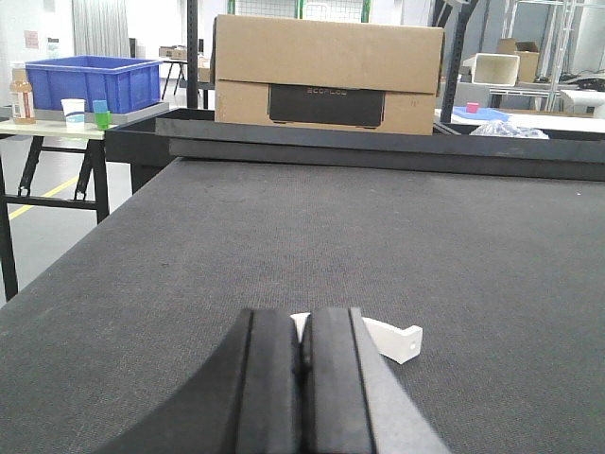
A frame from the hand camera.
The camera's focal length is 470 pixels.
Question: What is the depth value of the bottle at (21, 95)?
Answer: The bottle at (21, 95) sits 133.2 cm from the camera.

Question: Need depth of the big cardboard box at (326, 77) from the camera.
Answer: The camera's distance to the big cardboard box at (326, 77) comes out to 93.7 cm.

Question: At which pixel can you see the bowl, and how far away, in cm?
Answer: I can't find the bowl in this picture.

